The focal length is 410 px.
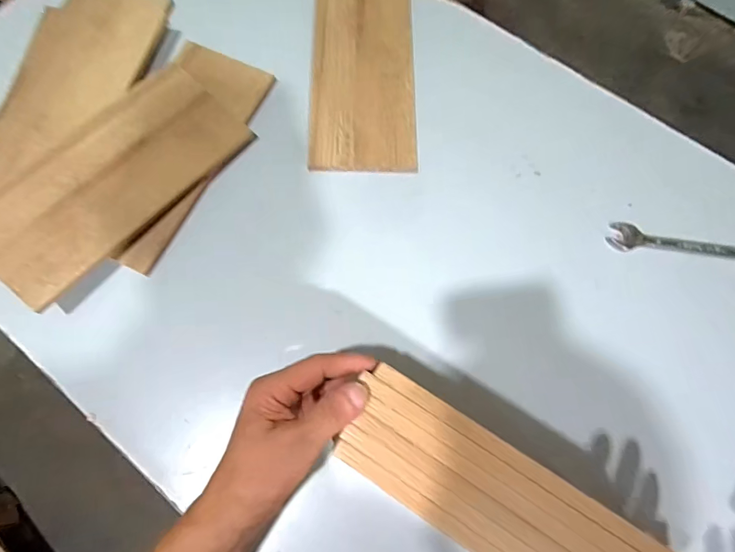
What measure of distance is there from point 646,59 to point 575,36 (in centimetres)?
29.6

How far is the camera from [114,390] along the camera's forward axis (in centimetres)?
40.9

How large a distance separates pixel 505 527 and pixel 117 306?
1.373 feet

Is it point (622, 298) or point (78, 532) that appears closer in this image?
point (622, 298)

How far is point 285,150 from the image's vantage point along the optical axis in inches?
19.44

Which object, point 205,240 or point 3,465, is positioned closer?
point 205,240

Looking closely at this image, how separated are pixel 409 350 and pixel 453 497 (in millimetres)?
188

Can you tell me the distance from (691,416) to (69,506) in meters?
1.47

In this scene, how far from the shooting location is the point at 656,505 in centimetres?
40.3

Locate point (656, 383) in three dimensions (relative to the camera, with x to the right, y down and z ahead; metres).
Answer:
(0.303, 0.115, 0.447)

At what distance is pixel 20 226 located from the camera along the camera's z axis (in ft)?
1.29

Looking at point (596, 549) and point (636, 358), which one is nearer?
point (596, 549)

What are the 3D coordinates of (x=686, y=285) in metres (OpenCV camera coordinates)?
(0.360, 0.012, 0.486)

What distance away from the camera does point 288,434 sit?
0.25 meters

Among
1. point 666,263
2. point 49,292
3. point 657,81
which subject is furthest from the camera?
point 657,81

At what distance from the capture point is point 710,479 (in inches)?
16.65

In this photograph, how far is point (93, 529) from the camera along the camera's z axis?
108.5cm

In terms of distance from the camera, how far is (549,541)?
0.27 meters

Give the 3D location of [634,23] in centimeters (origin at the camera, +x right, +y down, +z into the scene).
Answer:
(105.4, -100.1, 171.6)

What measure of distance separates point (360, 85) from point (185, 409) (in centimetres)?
44.1

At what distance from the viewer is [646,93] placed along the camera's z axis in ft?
5.75

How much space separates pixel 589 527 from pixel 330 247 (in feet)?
1.12

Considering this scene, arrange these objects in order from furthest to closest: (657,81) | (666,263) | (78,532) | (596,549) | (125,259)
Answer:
(657,81)
(78,532)
(666,263)
(125,259)
(596,549)
